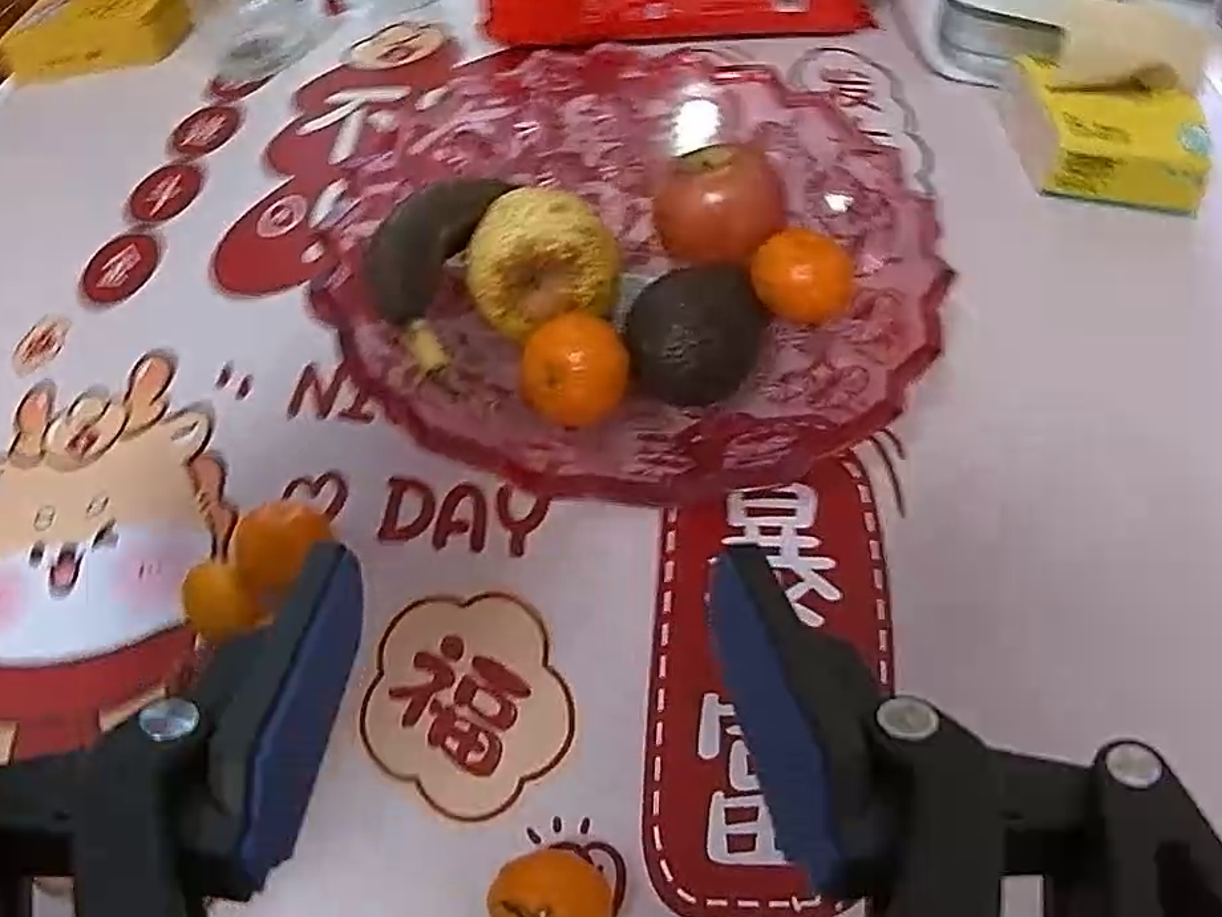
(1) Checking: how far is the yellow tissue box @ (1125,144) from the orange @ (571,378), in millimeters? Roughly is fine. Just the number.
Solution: 387
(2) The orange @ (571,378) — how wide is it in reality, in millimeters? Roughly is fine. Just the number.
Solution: 42
